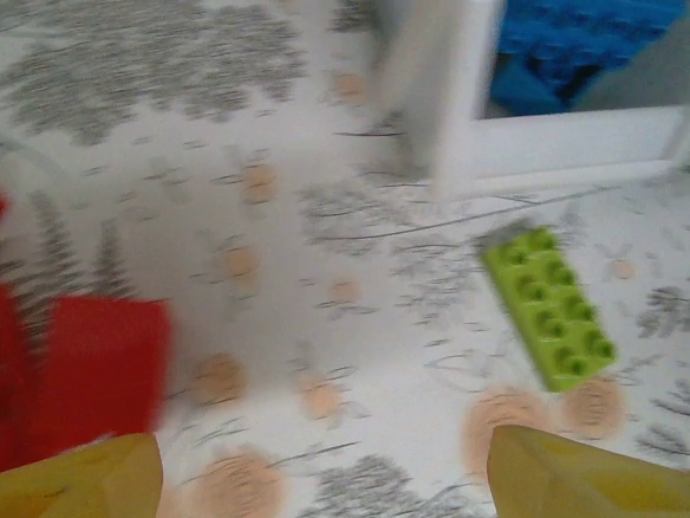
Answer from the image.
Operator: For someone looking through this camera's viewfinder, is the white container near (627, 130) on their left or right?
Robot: Right
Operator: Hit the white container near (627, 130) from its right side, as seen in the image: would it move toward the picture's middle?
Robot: Yes
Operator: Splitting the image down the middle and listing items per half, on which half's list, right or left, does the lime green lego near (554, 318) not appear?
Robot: Left
